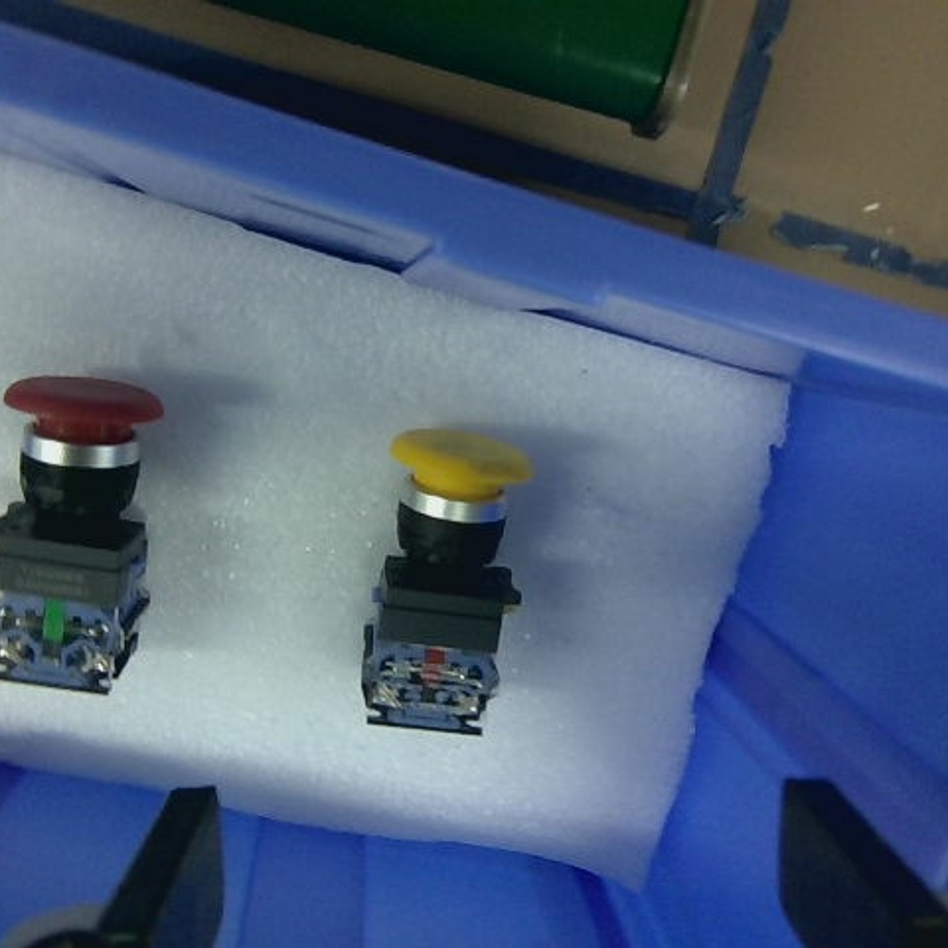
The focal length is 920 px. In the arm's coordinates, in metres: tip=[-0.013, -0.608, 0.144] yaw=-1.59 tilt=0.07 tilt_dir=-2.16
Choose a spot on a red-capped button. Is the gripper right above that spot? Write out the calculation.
Red-capped button: pixel (76, 409)
Where the gripper would land: (452, 644)
Offset right in the picture ≈ -0.093 m
Offset up in the picture ≈ 0.065 m
Picture right, in the arm's axes = (cos(yaw), sin(yaw)) = (cos(-1.59), sin(-1.59)) = (-0.019, -1.000)
Picture up, in the arm's axes = (-sin(yaw), cos(yaw)) = (1.000, -0.019)
Move = offset right × picture right + offset up × picture up = -0.093 × (-0.019, -1.000) + 0.065 × (1.000, -0.019) = (0.067, 0.092) m
Target = tip + move = (-0.013, -0.608) + (0.067, 0.092) = (0.054, -0.516) m
Length of the move = √(0.067² + 0.092²) = 0.114 m
Lined up (within 0.02 m)? 0.114 ≥ 0.02, so no
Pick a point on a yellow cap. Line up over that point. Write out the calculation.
Yellow cap: pixel (459, 465)
Where the gripper would land: (452, 644)
Offset right in the picture ≈ 0.002 m
Offset up in the picture ≈ 0.048 m
Picture right, in the arm's axes = (cos(yaw), sin(yaw)) = (cos(-1.59), sin(-1.59)) = (-0.019, -1.000)
Picture up, in the arm's axes = (-sin(yaw), cos(yaw)) = (1.000, -0.019)
Move = offset right × picture right + offset up × picture up = 0.002 × (-0.019, -1.000) + 0.048 × (1.000, -0.019) = (0.048, -0.003) m
Target = tip + move = (-0.013, -0.608) + (0.048, -0.003) = (0.035, -0.611) m
Length of the move = √(0.048² + (-0.003)²) = 0.048 m
Lined up before moving (within 0.02 m)? 0.048 ≥ 0.02, so no
